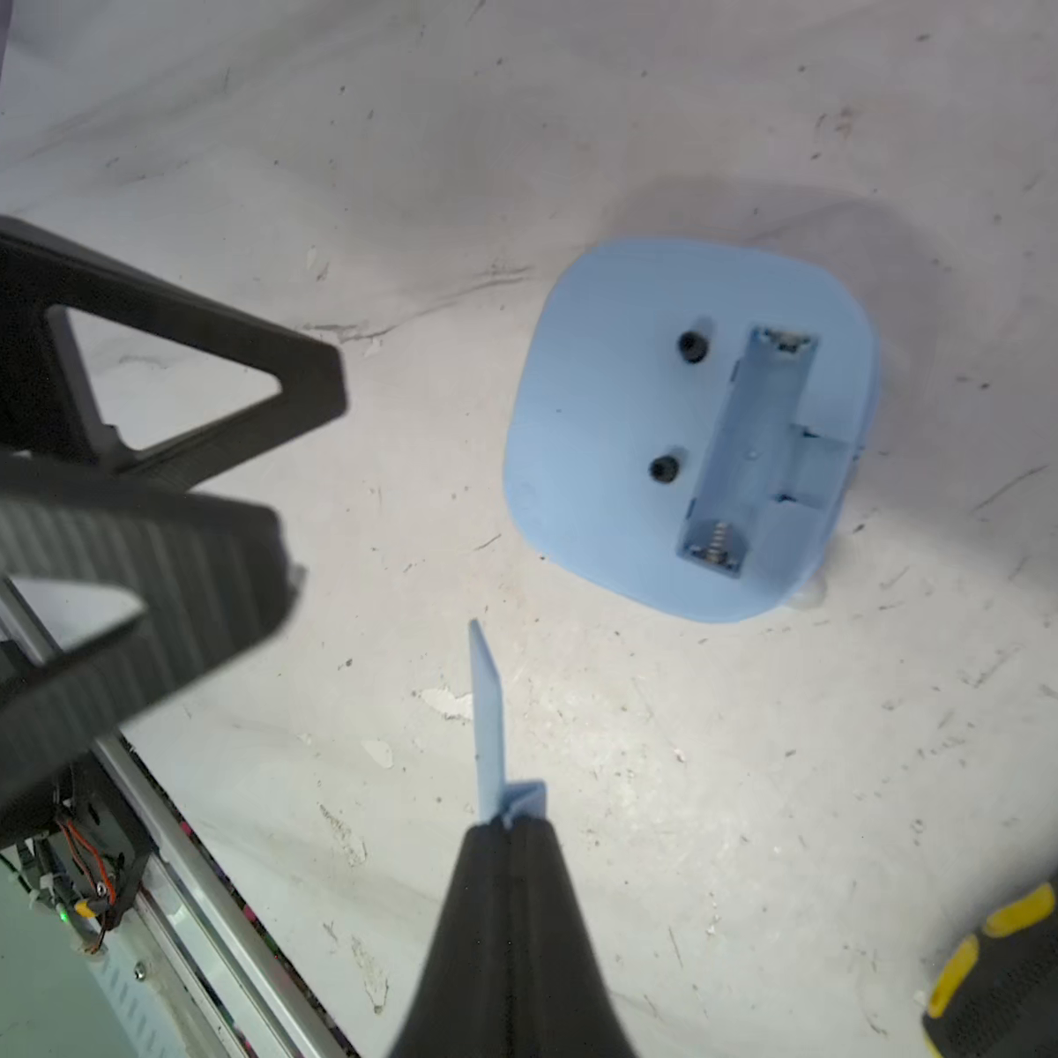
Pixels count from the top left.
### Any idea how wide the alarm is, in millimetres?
90 millimeters

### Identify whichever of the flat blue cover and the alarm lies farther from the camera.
The alarm

